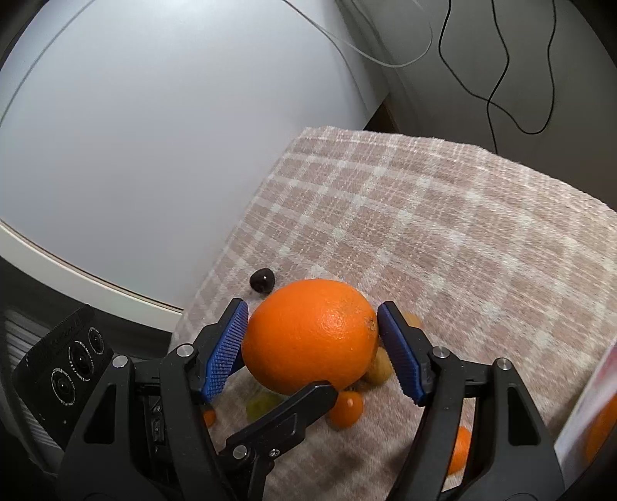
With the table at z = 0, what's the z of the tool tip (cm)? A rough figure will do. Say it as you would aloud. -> Six centimetres
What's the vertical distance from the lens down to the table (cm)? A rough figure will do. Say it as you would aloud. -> Seventeen centimetres
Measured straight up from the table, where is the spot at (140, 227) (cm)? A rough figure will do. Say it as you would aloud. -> Eleven centimetres
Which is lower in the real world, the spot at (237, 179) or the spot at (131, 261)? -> The spot at (237, 179)
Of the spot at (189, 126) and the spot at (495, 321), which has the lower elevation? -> The spot at (495, 321)
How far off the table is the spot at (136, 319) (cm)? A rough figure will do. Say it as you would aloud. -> Six centimetres
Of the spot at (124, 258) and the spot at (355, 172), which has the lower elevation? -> The spot at (355, 172)
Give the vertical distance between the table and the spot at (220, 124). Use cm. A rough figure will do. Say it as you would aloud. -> Ten centimetres
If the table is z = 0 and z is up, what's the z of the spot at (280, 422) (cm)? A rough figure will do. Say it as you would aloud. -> Nine centimetres
